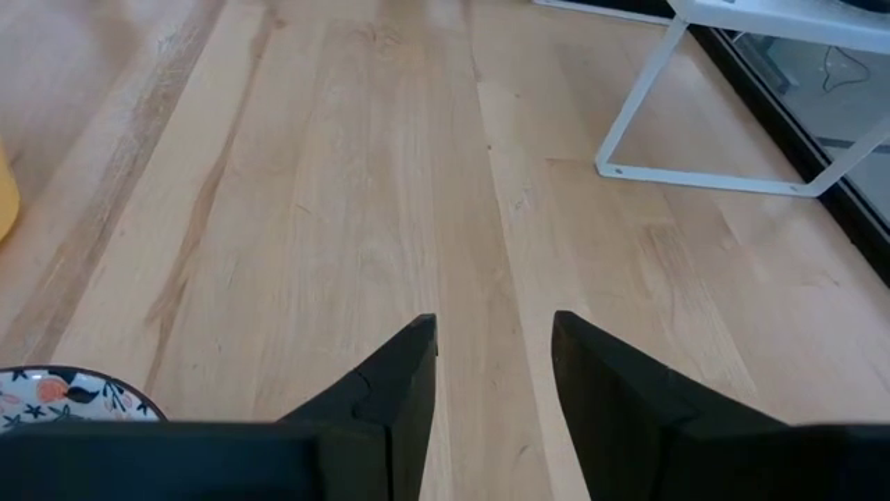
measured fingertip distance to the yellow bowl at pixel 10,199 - 279 mm.
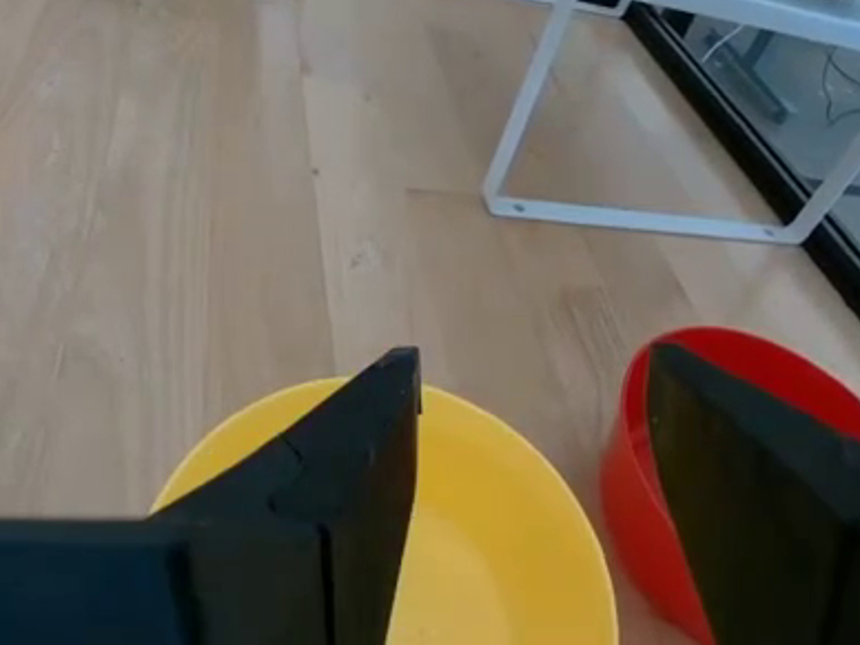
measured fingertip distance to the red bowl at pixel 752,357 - 210 mm.
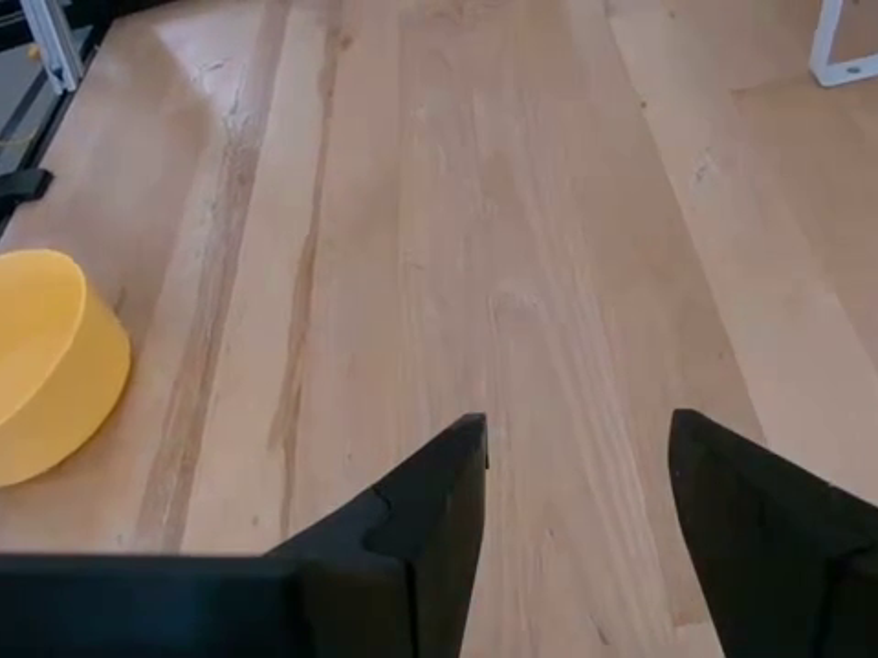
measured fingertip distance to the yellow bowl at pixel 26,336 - 343 mm.
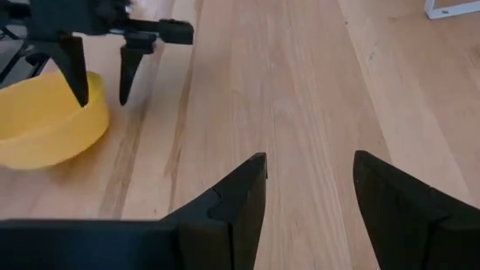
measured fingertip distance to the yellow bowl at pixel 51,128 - 245 mm.
